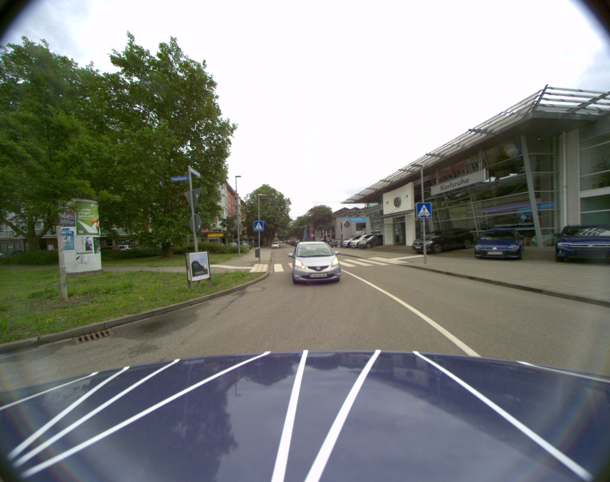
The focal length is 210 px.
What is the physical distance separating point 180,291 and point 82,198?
12.3 feet

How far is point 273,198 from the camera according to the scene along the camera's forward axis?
58138 mm

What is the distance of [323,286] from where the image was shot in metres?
7.66

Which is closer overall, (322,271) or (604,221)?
(322,271)

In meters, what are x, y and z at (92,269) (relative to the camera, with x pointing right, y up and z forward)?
(-10.67, -1.29, 10.71)

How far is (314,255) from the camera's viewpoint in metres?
9.81

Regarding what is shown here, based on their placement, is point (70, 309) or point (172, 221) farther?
point (172, 221)

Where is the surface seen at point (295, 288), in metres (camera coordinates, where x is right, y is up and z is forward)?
(-0.36, -1.57, 7.42)

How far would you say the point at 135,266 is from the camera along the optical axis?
16.1 metres

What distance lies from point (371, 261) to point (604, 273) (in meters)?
9.44

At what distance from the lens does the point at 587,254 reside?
8.21 metres

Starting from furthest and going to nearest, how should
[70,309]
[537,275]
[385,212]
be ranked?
[385,212], [537,275], [70,309]

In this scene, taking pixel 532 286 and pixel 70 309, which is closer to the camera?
pixel 70 309

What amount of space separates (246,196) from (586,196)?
58214 mm

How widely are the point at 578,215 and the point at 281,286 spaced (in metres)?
16.9

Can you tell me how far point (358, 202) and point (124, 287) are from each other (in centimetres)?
3099

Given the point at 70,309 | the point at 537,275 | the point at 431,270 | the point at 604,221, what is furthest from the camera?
the point at 604,221

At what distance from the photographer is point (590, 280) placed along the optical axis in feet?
21.3

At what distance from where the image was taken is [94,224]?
10.9m

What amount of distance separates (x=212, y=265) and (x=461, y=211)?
39.6 m

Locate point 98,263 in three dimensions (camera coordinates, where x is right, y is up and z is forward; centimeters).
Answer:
(-1072, -106, 1105)

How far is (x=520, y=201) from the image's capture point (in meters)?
31.9

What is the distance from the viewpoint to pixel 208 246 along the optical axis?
87.7 ft
